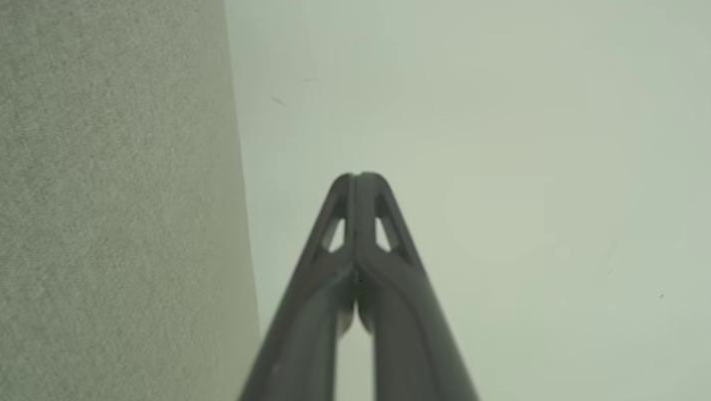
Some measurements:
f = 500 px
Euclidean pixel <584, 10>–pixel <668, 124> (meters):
0.16
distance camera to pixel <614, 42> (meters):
0.48
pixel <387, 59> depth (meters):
0.51
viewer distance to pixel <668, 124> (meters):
0.52
